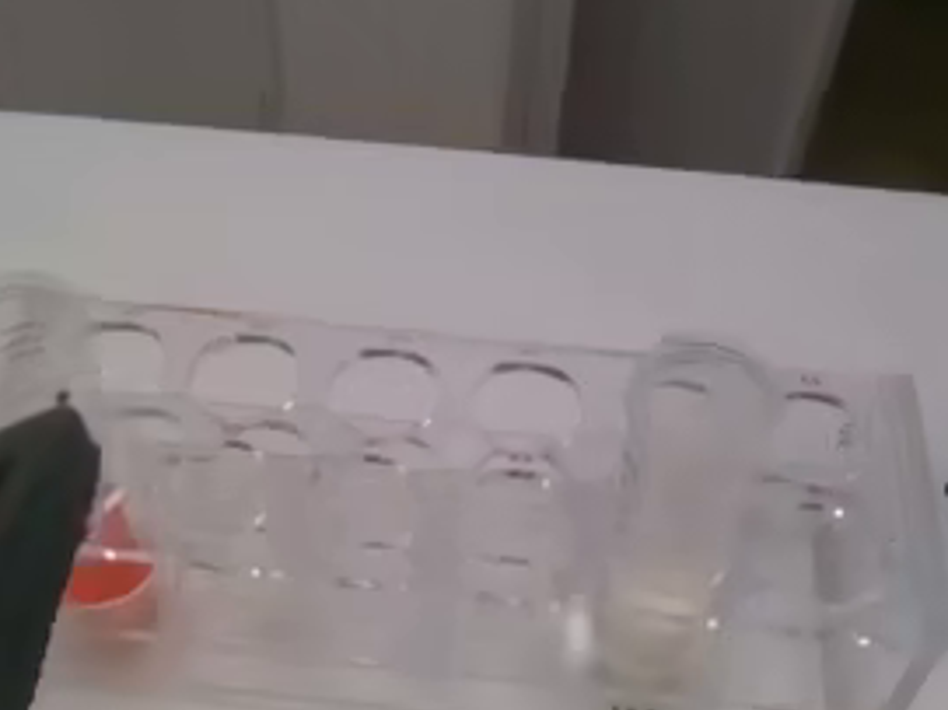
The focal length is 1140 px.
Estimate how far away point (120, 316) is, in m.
0.301
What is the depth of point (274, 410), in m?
0.290
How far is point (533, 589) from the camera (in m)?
0.272
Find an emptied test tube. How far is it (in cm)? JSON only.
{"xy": [697, 403], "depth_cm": 22.9}
